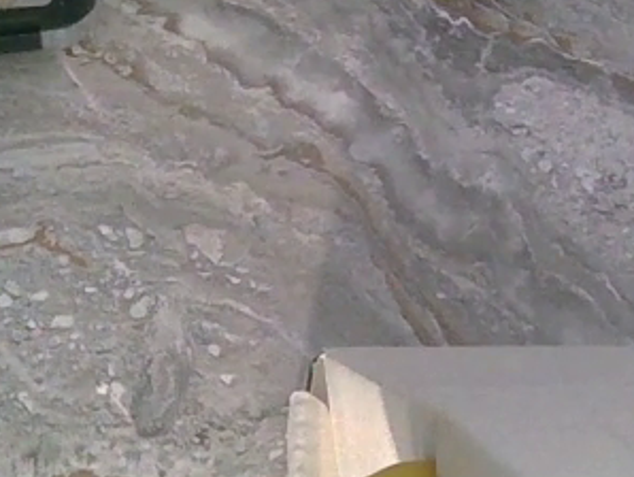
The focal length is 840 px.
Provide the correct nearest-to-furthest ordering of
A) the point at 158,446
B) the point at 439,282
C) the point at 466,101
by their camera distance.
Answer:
the point at 158,446 < the point at 439,282 < the point at 466,101

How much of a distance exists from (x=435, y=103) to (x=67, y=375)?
115 mm

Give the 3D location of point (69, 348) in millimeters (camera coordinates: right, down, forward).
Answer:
(-51, 22, 182)

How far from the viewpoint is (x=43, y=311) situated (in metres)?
0.18

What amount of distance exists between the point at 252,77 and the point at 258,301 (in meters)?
0.06

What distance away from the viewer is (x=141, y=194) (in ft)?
0.66

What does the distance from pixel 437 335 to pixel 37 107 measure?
10.9 cm

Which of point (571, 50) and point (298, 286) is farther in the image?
point (571, 50)

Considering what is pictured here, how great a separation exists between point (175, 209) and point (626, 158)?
124 mm

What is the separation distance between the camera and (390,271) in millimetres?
201

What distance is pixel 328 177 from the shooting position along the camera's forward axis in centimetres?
21.0

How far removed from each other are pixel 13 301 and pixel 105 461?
0.129ft

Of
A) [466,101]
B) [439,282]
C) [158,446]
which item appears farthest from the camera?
[466,101]

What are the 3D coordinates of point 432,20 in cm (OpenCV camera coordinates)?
(3.4, -6.4, 24.0)

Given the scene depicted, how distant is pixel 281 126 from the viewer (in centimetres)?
21.5

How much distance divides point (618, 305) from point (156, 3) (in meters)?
0.14

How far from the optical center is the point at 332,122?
21.8 cm

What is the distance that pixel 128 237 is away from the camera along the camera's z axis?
0.20 metres

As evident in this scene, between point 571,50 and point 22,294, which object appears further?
point 571,50

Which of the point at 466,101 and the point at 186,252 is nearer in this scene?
the point at 186,252

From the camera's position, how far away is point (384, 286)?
0.652 feet

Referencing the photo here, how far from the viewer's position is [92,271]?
19.0cm

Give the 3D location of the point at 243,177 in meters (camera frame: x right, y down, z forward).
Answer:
(-0.017, -0.015, 0.207)
